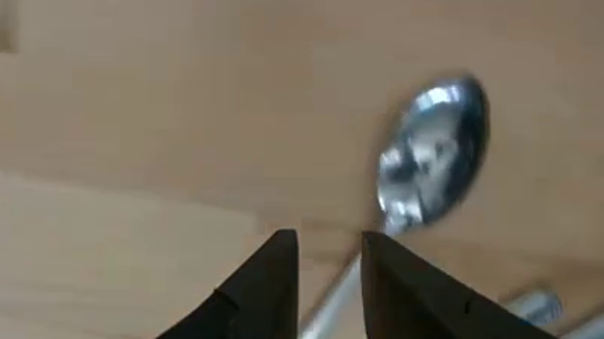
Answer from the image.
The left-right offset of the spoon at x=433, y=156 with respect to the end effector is 4.4 cm to the right.
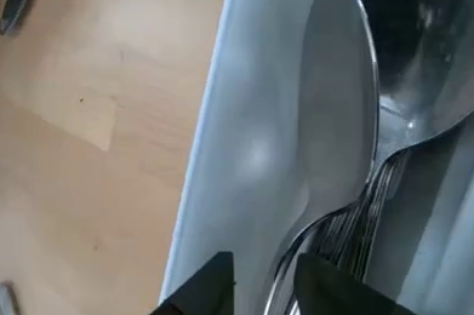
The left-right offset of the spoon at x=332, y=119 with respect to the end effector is 1.7 cm to the right.
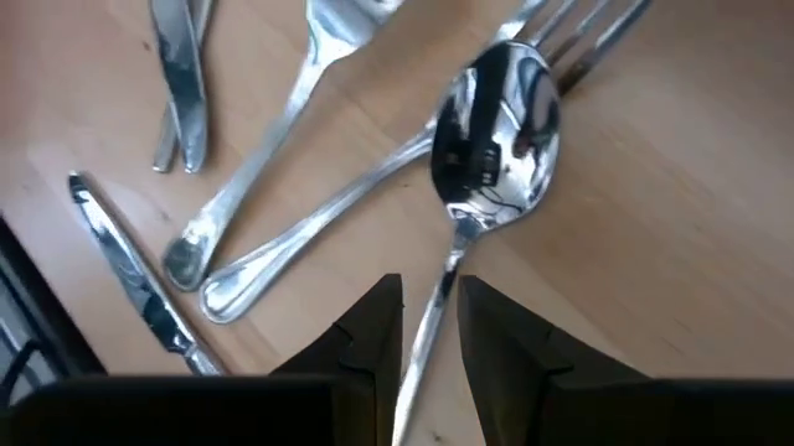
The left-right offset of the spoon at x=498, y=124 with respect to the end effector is 1.8 cm to the right.
